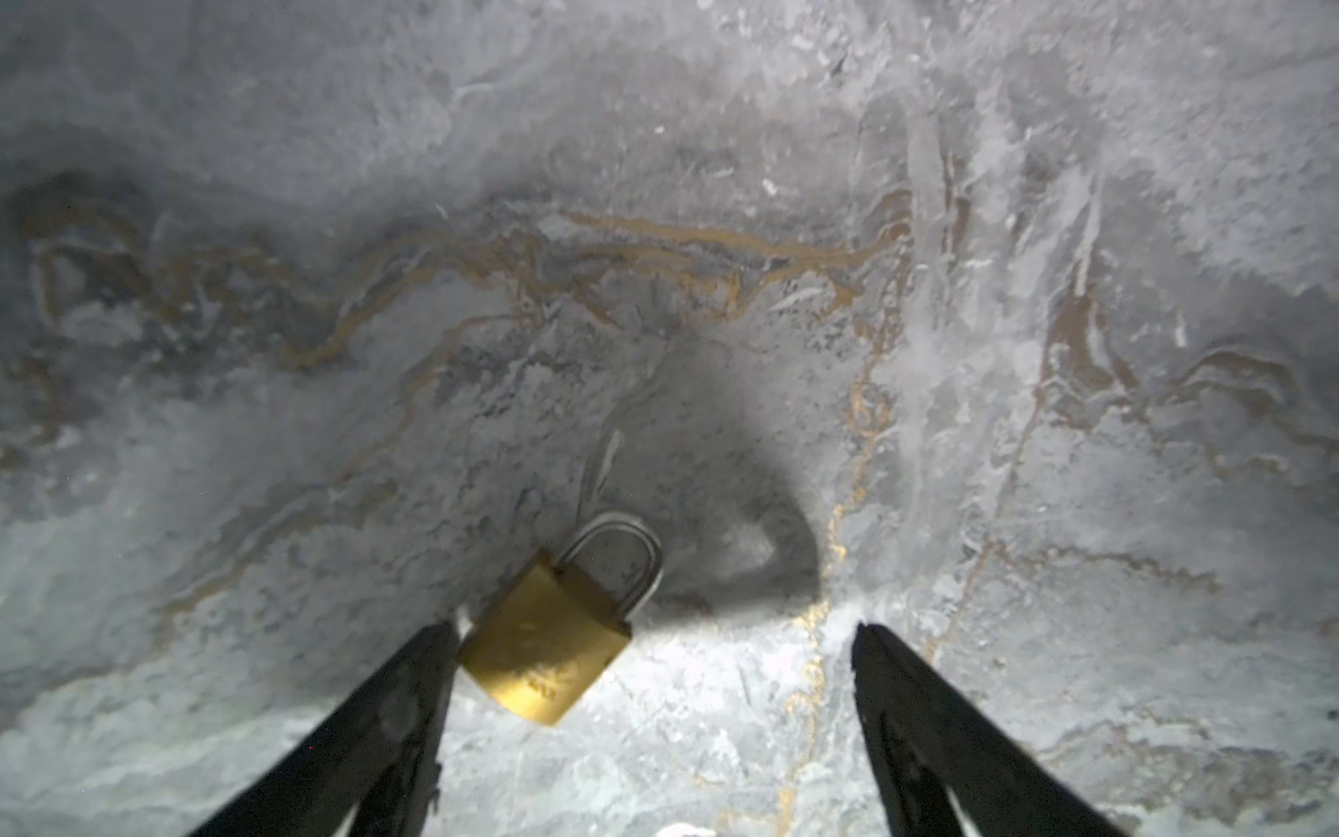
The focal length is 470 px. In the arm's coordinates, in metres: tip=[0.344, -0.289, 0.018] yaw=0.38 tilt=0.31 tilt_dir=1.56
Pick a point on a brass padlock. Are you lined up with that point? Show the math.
Brass padlock: at (542, 646)
Where the gripper would land: (649, 632)
Error right in the picture ~ -0.021 m
Error up in the picture ~ 0.007 m, ignoring height (the point only appears below the landing spot because of the viewpoint)
Picture right, in the arm's axes = (cos(yaw), sin(yaw)) = (cos(0.38), sin(0.38)) = (0.929, 0.371)
Picture up, in the arm's axes = (-sin(yaw), cos(yaw)) = (-0.371, 0.929)
Move = error right * picture right + error up * picture up = -0.021 * (0.929, 0.371) + 0.007 * (-0.371, 0.929) = (-0.022, -0.001) m
Goal = tip + move = (0.344, -0.289) + (-0.022, -0.001) = (0.322, -0.290) m
Distance to move = sqrt((-0.022)**2 + (-0.001)**2) = 0.022 m
Lined up (within 0.02 m)? 0.022 >= 0.02, so no
